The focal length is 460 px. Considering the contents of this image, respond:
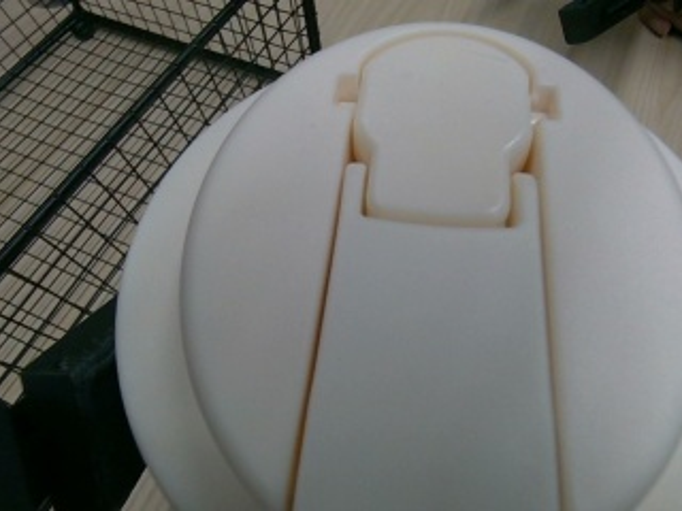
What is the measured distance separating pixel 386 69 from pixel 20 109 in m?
0.340

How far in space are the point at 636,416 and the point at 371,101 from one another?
0.054 m

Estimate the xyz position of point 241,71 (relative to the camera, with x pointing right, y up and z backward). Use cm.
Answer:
(-6.7, 12.5, -31.7)

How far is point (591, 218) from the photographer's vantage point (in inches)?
2.33

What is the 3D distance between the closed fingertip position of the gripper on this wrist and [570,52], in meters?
0.276

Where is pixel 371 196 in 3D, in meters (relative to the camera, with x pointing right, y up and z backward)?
(0.004, 0.008, -0.063)

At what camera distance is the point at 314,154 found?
68 millimetres

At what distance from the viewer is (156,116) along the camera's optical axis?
1.003 feet

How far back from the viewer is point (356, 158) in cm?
6.9

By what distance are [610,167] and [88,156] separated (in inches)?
6.19

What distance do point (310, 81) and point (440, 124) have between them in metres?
0.023

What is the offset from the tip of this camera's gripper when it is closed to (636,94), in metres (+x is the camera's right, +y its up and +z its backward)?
(0.171, 0.110, -0.168)

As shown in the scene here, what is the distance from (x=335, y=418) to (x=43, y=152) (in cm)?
32.3

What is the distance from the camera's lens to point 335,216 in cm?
6.3

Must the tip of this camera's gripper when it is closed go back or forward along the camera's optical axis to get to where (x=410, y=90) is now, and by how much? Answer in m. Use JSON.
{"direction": "back", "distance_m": 0.041}

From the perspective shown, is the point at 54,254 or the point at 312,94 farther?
the point at 54,254

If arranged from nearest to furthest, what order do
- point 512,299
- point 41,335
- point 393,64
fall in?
point 512,299, point 393,64, point 41,335

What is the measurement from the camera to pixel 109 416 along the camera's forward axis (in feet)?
0.227

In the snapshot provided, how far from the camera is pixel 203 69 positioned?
319 mm

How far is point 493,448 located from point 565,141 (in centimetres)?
4.4

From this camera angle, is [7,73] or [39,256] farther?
[7,73]

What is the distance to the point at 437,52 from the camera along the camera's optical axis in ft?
0.246

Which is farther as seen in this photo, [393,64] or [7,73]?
[7,73]

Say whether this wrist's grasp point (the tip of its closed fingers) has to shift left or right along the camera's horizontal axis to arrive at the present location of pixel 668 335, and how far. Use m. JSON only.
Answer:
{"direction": "right", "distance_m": 0.022}

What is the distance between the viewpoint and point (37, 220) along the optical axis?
15.1 centimetres

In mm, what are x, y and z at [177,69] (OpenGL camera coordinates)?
(-61, 70, -176)

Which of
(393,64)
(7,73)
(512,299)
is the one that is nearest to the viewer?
(512,299)
